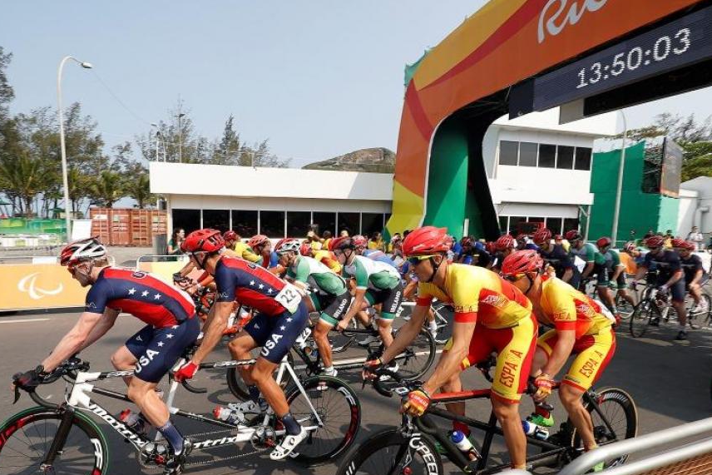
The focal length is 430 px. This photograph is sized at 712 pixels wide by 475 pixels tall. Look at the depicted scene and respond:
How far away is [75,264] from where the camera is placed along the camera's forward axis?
3.34 metres

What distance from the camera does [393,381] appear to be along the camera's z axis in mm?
3407

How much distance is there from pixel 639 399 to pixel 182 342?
501cm

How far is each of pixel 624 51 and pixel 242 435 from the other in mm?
8586

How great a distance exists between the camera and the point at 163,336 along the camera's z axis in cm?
352

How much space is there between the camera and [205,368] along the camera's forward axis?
12.7 ft

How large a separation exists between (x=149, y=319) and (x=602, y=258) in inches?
327

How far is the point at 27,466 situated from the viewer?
3.64m

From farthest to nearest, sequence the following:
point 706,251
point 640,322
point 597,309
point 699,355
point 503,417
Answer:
point 706,251
point 640,322
point 699,355
point 597,309
point 503,417

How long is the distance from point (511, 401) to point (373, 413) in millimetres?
2194

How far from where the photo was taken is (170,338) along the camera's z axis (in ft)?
11.6

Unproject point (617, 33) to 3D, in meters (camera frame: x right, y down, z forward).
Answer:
(4.78, -3.72, 7.28)

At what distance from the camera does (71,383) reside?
3386 mm

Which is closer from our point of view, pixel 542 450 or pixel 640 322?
pixel 542 450

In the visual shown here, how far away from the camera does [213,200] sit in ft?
66.2

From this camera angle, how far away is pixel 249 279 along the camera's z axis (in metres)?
3.81

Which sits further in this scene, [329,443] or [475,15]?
[475,15]

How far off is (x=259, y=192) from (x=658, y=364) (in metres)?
16.9

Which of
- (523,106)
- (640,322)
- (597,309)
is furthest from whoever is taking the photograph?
(523,106)

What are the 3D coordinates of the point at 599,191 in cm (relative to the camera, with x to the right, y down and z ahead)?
(1775, -336, 2978)

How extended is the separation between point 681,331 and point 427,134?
10.1 metres

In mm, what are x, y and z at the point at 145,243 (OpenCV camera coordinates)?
(-12780, 246, 28211)

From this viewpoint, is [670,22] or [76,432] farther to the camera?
[670,22]
